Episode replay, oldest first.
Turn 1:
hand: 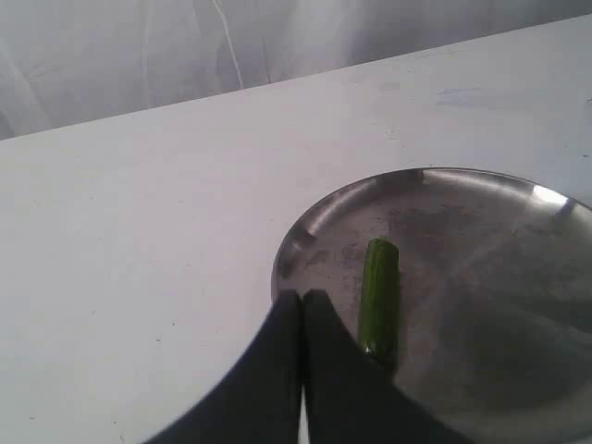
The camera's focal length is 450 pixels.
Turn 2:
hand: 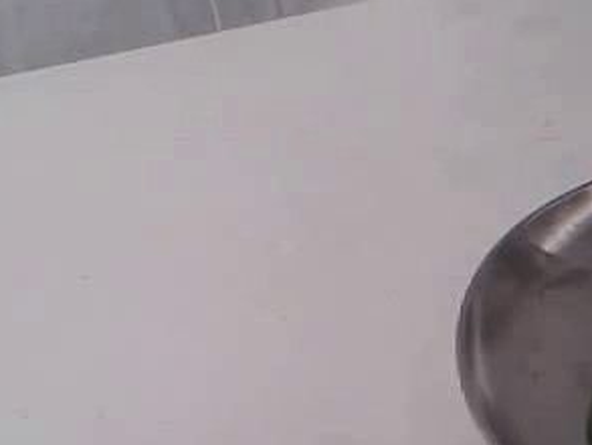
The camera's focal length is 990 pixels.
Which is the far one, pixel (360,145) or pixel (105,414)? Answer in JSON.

{"answer": "pixel (360,145)"}

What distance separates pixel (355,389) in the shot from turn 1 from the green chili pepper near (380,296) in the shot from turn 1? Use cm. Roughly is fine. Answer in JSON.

{"answer_cm": 22}

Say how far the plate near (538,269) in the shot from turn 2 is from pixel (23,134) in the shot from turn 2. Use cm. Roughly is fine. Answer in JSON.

{"answer_cm": 34}

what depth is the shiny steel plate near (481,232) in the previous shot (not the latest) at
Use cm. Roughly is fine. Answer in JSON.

{"answer_cm": 35}

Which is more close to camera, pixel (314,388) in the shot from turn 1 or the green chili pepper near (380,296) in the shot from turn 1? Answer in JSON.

{"answer": "pixel (314,388) in the shot from turn 1"}

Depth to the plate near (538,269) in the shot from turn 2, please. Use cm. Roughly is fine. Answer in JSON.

{"answer_cm": 40}

